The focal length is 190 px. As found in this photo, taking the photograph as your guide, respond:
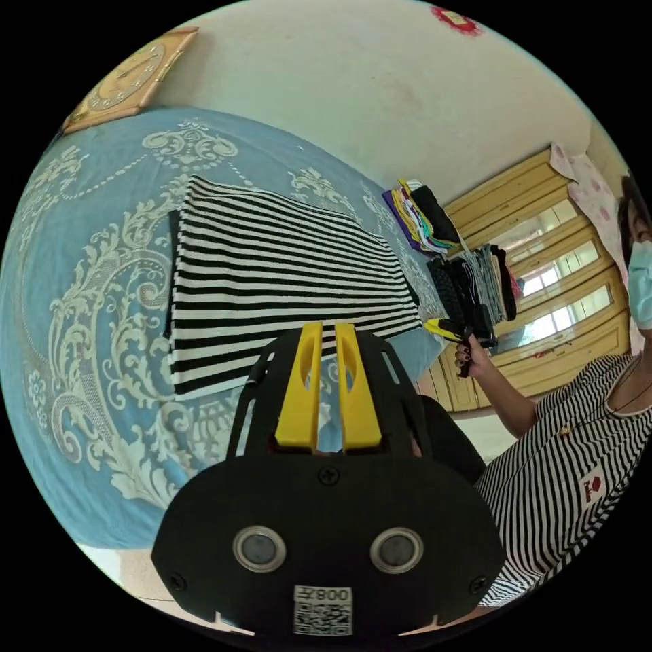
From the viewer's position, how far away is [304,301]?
12.16 inches

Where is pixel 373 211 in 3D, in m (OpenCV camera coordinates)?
(0.199, -0.526, 0.728)

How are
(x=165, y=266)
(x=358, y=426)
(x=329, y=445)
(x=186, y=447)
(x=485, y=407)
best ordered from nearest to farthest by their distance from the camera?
(x=358, y=426)
(x=186, y=447)
(x=165, y=266)
(x=329, y=445)
(x=485, y=407)

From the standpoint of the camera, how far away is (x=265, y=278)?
0.901 ft

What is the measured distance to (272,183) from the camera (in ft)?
1.208

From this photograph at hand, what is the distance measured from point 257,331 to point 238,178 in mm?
353

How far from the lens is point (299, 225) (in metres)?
0.371

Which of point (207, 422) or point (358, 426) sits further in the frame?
point (207, 422)

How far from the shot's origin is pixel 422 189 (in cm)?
82.2

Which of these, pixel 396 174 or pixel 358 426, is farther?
pixel 396 174

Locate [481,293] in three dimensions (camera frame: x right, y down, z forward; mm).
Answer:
(774, -196, 775)

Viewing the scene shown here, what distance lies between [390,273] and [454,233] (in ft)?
2.535

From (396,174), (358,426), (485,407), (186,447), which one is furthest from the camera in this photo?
(485,407)

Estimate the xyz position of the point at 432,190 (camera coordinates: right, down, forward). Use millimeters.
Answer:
(841, -1143, 1160)

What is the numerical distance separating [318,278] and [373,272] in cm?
20.7

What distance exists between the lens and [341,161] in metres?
0.754

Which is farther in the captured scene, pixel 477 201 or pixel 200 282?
pixel 477 201

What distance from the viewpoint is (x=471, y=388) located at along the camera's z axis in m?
1.577

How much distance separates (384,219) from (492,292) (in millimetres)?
647

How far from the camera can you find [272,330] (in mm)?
253

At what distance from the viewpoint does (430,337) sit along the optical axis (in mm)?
613

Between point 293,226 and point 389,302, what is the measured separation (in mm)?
302

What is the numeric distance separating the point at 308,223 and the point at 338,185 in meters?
0.382
